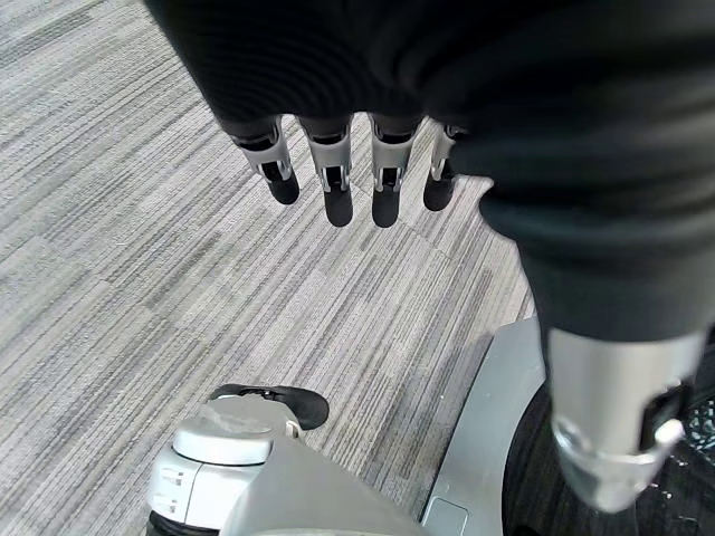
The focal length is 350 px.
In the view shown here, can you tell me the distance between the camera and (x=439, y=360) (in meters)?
0.67

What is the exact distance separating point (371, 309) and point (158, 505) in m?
0.46

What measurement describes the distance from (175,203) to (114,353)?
0.792ft

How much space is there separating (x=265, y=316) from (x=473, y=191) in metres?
0.55

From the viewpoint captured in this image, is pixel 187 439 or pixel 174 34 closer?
pixel 174 34

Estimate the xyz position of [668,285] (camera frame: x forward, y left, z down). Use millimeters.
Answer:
(64, -55, 0)

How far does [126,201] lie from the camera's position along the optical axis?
1.769ft

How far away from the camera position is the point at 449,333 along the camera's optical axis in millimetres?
690

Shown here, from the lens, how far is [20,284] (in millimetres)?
471

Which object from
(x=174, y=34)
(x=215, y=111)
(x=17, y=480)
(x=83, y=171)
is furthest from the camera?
(x=83, y=171)

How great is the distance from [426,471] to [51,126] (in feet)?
2.66

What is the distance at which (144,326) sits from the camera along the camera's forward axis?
1.653ft

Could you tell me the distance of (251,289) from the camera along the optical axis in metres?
0.56

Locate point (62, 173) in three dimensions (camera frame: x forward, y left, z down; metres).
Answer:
(0.519, 0.450, -0.170)

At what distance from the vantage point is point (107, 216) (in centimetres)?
52.6

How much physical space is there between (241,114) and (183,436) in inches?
8.20

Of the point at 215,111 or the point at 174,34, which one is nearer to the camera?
the point at 174,34

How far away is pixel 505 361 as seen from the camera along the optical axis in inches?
25.25

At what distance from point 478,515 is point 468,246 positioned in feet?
1.64

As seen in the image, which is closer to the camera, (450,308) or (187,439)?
(187,439)

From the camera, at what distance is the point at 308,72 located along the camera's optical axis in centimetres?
6.5

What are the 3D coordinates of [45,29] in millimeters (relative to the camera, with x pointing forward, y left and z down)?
(557, 520, -420)

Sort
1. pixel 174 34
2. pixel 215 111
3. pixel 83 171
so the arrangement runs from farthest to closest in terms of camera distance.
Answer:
pixel 83 171 > pixel 215 111 > pixel 174 34
